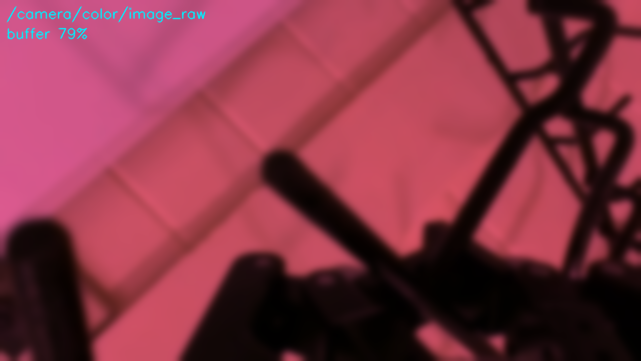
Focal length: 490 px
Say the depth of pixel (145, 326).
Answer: Approximately 328 millimetres
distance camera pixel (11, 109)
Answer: Approximately 280 millimetres
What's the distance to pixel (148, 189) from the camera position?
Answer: Approximately 352 millimetres
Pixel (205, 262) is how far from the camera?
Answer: Approximately 338 millimetres
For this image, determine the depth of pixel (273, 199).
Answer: Approximately 350 millimetres
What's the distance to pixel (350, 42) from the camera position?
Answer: Approximately 389 millimetres
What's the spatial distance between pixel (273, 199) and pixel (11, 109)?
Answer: Approximately 160 millimetres
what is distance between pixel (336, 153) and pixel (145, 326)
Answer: Approximately 175 millimetres
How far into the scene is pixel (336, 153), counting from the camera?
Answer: Approximately 361 millimetres
